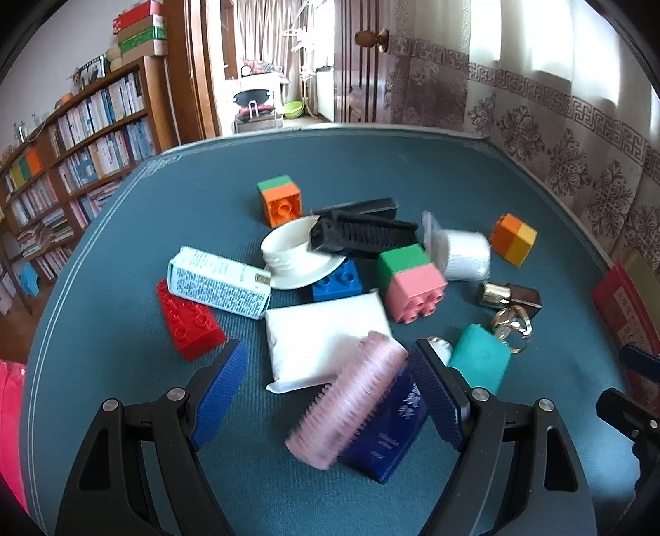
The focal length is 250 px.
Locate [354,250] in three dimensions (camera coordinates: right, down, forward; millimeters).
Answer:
(18, -15, 156)

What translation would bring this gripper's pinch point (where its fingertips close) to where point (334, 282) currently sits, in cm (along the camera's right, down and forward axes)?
(0.6, -3.0, 3.3)

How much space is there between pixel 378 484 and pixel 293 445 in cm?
5.4

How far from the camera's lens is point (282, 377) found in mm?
124

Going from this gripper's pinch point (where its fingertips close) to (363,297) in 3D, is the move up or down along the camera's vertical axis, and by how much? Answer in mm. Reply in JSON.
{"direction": "up", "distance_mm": 21}

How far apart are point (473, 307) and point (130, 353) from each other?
0.266 meters

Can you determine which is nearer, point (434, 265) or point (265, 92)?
point (434, 265)

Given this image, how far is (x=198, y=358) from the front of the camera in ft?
0.479

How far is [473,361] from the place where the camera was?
128 millimetres

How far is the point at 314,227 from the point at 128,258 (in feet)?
0.693

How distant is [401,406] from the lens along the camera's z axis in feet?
0.362

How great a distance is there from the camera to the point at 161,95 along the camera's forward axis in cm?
77.3

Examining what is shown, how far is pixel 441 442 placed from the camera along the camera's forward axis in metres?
0.111

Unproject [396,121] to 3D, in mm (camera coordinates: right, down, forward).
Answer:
(163, -357, 494)

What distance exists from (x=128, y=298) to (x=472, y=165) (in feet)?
1.660

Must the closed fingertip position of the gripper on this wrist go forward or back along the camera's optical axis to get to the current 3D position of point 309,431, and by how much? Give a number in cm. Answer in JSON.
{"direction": "back", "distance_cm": 3.3}

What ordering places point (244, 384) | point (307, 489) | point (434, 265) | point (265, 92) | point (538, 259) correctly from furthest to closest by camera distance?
1. point (265, 92)
2. point (538, 259)
3. point (434, 265)
4. point (244, 384)
5. point (307, 489)

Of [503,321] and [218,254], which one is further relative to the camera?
[218,254]

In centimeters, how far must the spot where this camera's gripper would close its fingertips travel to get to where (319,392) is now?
3.4

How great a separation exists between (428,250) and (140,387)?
227mm

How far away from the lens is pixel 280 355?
0.434 ft

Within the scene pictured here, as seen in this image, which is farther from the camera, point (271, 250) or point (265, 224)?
point (265, 224)

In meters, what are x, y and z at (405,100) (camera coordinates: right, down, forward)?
(0.179, -0.392, 0.450)

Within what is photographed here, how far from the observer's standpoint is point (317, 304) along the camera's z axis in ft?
0.504

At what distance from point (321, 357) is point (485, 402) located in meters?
0.088

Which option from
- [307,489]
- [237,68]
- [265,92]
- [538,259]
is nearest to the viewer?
[307,489]

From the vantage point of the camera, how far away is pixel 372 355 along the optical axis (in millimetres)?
113
